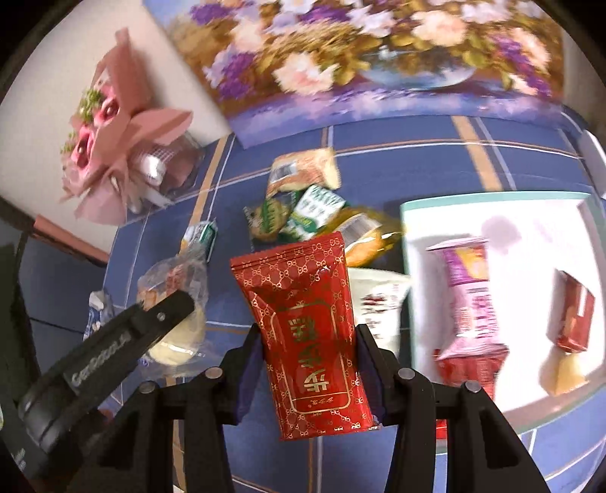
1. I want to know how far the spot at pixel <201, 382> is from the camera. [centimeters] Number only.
6.8
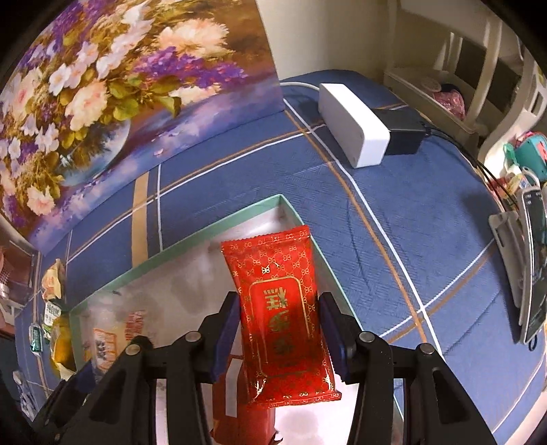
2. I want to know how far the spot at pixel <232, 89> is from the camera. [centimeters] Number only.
20.7
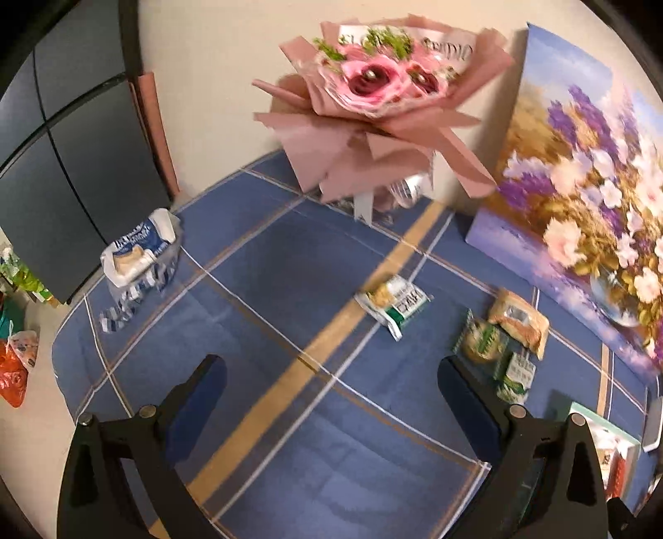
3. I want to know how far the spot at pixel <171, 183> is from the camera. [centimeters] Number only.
117.6
